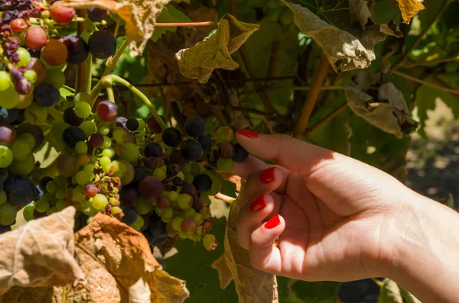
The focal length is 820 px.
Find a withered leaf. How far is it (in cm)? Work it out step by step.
Pixel: (215, 49)
Edges: (183, 74), (258, 24)
Span in the image = sqrt((258 - 183)^2 + (74 - 24)^2) = 90 px
Physical span: about 5.2 cm
Distance from the camera = focal length * physical span / span in the image = 820 * 5.2 / 90 = 47.4 cm
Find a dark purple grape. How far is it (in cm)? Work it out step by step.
Pixel: (20, 190)
Edges: (8, 176), (30, 201)
Span in the image = sqrt((30 - 8)^2 + (201 - 176)^2) = 33 px
Physical span: about 1.6 cm
Distance from the camera = focal length * physical span / span in the image = 820 * 1.6 / 33 = 39.8 cm
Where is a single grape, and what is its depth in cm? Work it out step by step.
Pixel: (102, 44)
Edges: (102, 30), (102, 58)
Span in the image = 58 - 30 = 28 px
Physical span: about 1.4 cm
Distance from the camera = focal length * physical span / span in the image = 820 * 1.4 / 28 = 41.0 cm
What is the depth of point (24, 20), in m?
0.391
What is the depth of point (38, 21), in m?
0.401
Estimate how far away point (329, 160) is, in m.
0.548
